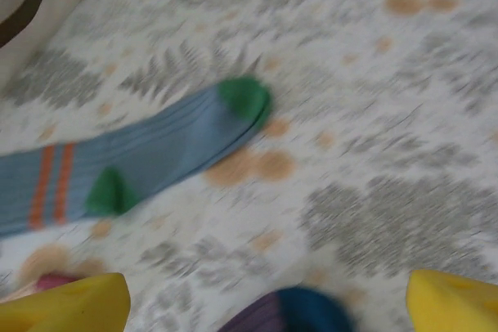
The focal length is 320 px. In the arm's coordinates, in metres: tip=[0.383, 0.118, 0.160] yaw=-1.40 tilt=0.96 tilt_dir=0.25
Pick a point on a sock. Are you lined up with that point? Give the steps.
Sock: pixel (99, 177)
Where the gripper would land if lowered vertically: (291, 319)
Offset right in the picture ≈ -0.157 m
Offset up in the picture ≈ 0.112 m
Picture right, in the arm's axes = (cos(yaw), sin(yaw)) = (cos(-1.40), sin(-1.40)) = (0.170, -0.985)
Picture up, in the arm's axes = (-sin(yaw), cos(yaw)) = (0.985, 0.170)
Move = offset right × picture right + offset up × picture up = -0.157 × (0.170, -0.985) + 0.112 × (0.985, 0.170) = (0.084, 0.174) m
New position = tip + move = (0.383, 0.118) + (0.084, 0.174) = (0.467, 0.292) m
Length of the move = √(0.084² + 0.174²) = 0.193 m
Lined up (within 0.02 m)? 0.193 ≥ 0.02, so no
